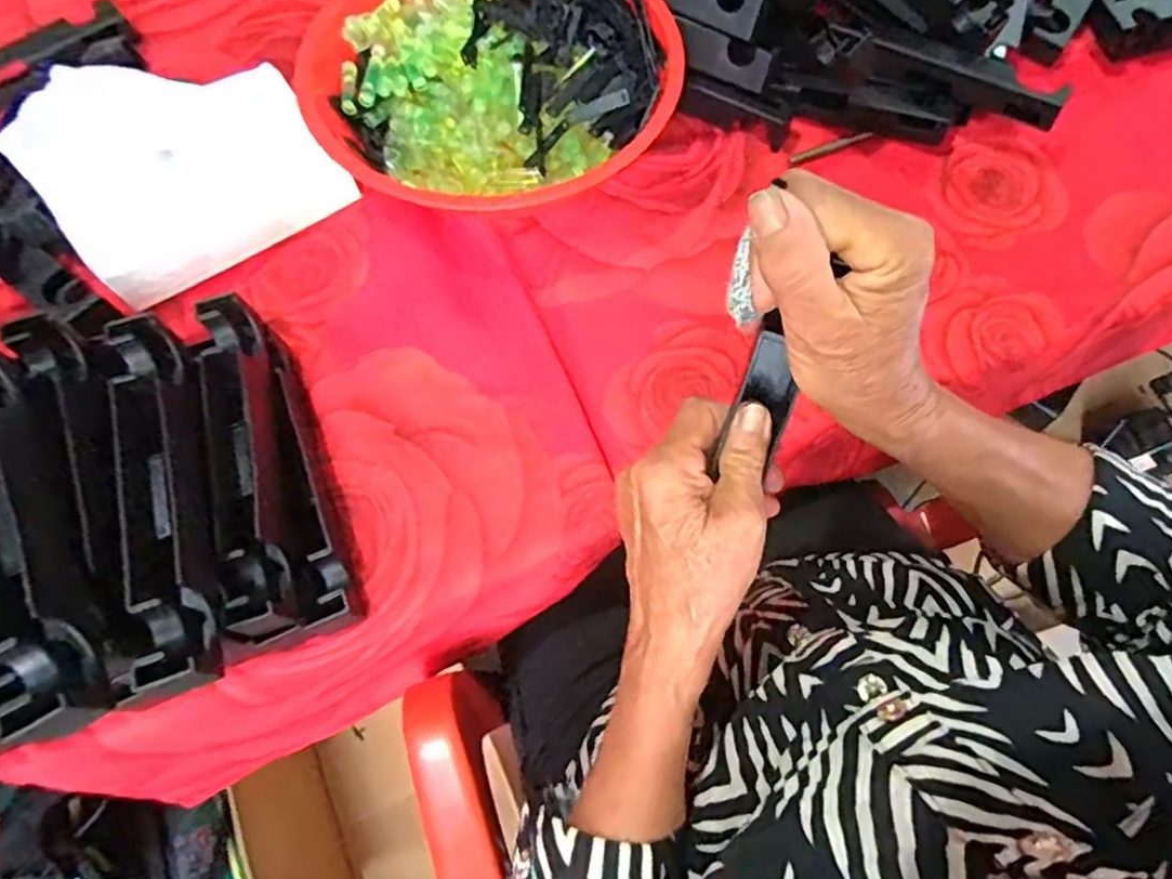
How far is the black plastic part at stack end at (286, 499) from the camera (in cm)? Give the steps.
Endpoints: (233, 293), (281, 647)
Real size ≈ 20.1 cm
Apparent size = √((281 - 233)² + (647 - 293)²) = 357 px
Focal length ≈ 710 px
Depth = focal length × real size / apparent size = 710 × 20.1 / 357 = 40.0 cm
